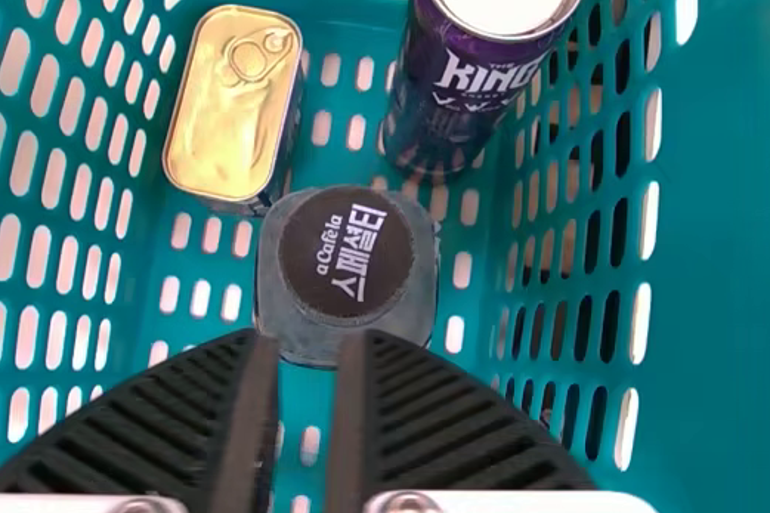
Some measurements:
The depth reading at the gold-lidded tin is 28.5 centimetres.
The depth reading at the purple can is 20.2 centimetres.
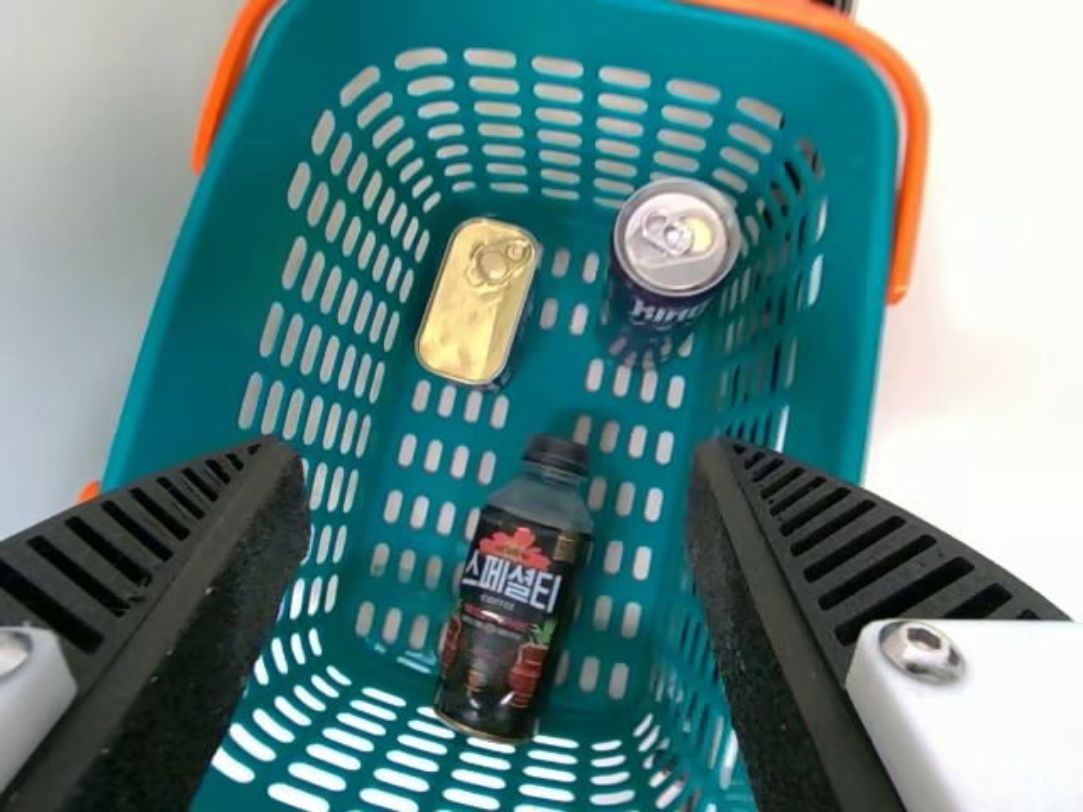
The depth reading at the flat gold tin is 39.4 centimetres.
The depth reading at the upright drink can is 28.7 centimetres.
